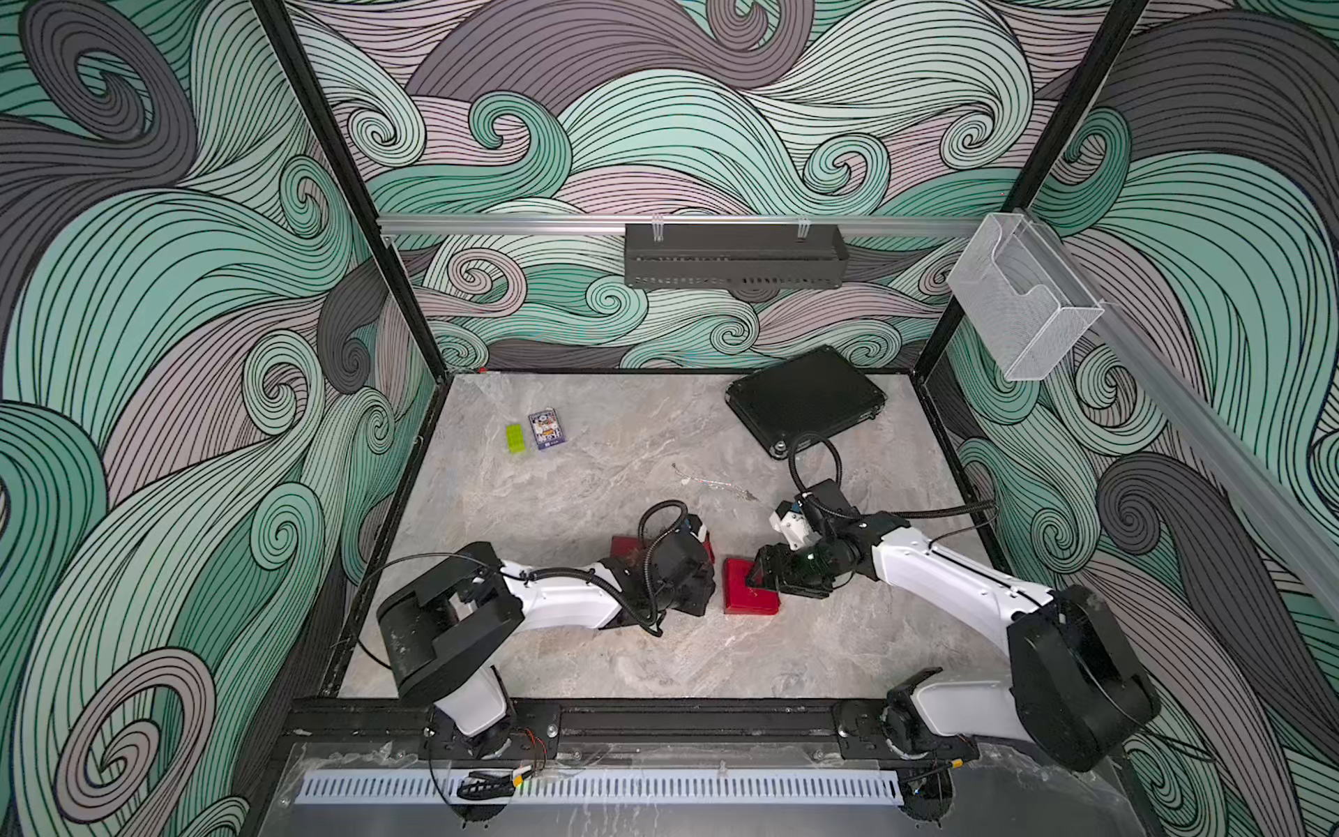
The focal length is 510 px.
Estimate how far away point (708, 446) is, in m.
1.101
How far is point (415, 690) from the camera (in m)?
0.426
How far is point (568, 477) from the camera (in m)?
1.047
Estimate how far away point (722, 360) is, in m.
1.260
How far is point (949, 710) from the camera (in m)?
0.591
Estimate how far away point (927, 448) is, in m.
1.092
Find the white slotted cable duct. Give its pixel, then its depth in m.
(723, 787), 0.709 m
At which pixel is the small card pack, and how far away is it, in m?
(547, 428), 1.104 m
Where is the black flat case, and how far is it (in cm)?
(791, 418), 108.4 cm
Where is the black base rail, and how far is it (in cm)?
(850, 730), 73.3 cm
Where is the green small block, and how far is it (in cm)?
(516, 440), 108.7 cm
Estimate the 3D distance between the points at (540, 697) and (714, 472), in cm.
51.2
